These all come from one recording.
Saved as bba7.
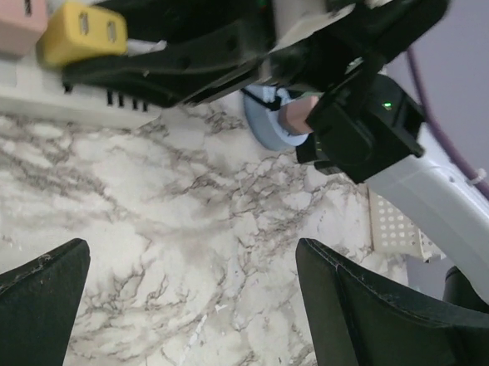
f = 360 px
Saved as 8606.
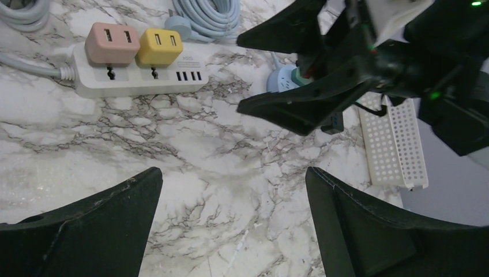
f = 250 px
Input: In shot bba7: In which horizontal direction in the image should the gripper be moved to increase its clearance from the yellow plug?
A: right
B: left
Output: A
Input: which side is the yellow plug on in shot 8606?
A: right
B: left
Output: B
